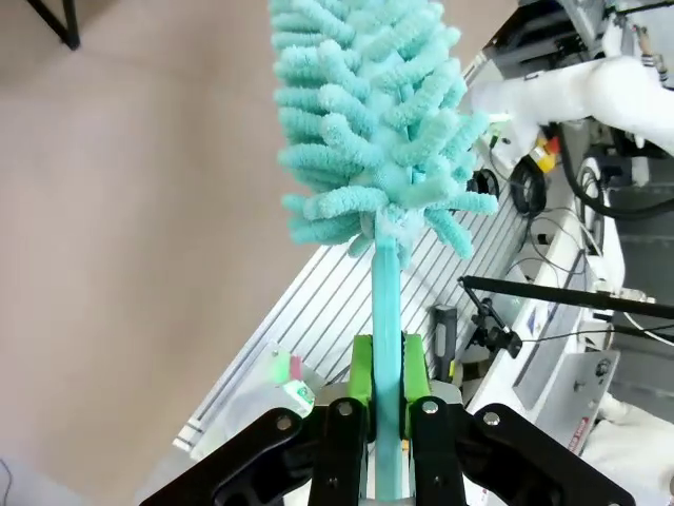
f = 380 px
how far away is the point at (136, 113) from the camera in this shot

Depth: 34.3 cm.

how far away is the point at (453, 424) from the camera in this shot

It's about 10.0 cm away.

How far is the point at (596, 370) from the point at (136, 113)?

It's about 108.6 cm.

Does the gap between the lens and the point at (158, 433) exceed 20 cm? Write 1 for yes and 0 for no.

1

